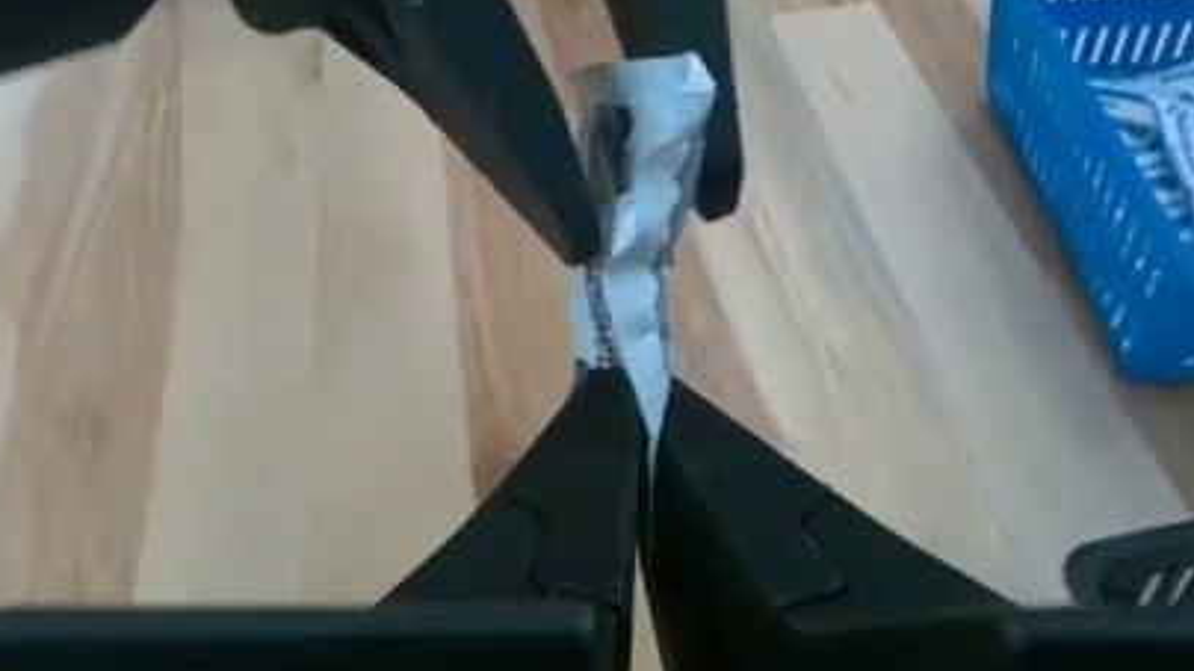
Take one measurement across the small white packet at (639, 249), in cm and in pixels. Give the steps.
True size ≈ 3.3 cm
Edge pixels: (635, 391), (645, 60)
Size in the image = sqrt((645 - 635)^2 + (391 - 60)^2) = 331 px
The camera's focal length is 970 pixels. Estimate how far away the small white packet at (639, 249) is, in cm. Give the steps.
Distance = focal length * true size / size in the image = 970 * 3.3 / 331 = 9.7 cm
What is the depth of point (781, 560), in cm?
6.4
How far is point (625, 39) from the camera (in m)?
0.100
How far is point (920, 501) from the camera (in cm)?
23.9
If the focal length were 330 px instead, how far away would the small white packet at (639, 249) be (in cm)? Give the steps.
Distance = focal length * true size / size in the image = 330 * 3.3 / 331 = 3.3 cm
